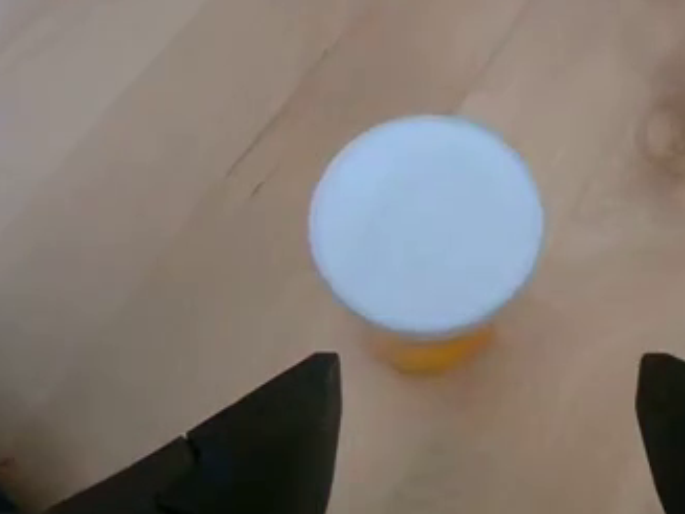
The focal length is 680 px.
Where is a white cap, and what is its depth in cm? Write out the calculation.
Pixel: (424, 203)
Endpoints: (310, 225), (544, 225)
Apparent size = 544 - 310 = 234 px
Actual size ≈ 4.4 cm
Depth = focal length × actual size / apparent size = 680 × 4.4 / 234 = 12.8 cm
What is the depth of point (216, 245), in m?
0.195
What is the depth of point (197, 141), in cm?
20.6
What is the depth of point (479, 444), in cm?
17.5
